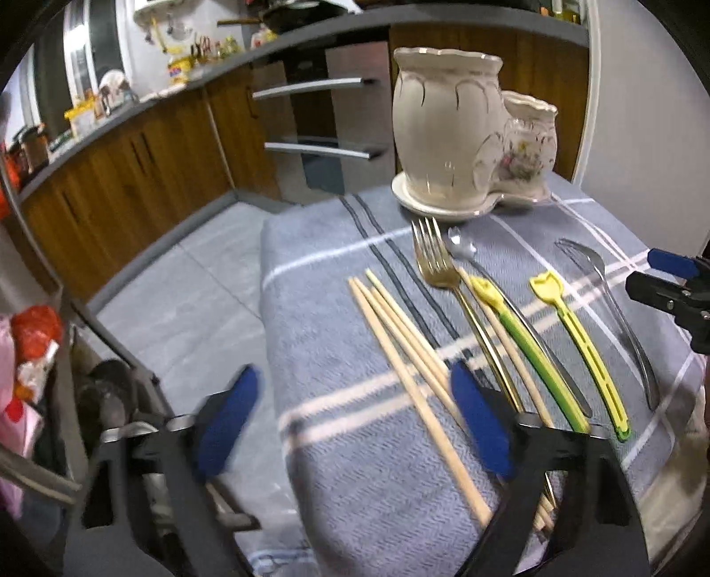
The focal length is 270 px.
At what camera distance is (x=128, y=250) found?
1.016m

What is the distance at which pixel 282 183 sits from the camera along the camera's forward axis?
106.7cm

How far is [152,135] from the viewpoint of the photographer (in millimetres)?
856

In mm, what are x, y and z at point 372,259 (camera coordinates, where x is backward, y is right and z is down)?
(-213, 14, -27)

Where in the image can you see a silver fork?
[617, 310]

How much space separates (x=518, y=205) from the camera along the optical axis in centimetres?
25.4

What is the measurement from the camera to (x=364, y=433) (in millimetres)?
125

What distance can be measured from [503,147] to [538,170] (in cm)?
5.7

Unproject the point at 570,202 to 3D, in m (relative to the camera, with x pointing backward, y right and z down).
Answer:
(-0.258, 0.280, -0.118)

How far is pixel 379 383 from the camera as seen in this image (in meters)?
0.144

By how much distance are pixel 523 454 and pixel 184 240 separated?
1.592 metres

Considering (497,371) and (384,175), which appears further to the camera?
(384,175)

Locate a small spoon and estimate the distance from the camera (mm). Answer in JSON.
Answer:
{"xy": [461, 247], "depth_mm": 211}

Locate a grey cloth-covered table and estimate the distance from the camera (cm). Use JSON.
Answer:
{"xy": [337, 444], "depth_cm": 12.2}

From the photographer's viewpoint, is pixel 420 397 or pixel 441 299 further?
pixel 441 299

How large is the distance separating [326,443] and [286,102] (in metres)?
0.971

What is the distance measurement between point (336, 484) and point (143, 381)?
0.780m

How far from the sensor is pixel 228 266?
105.7cm

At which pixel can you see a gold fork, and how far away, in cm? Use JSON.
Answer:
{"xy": [437, 266], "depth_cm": 19.8}

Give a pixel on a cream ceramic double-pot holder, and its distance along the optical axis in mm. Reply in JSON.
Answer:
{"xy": [448, 132], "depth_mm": 161}

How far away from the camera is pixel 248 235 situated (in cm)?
119.9
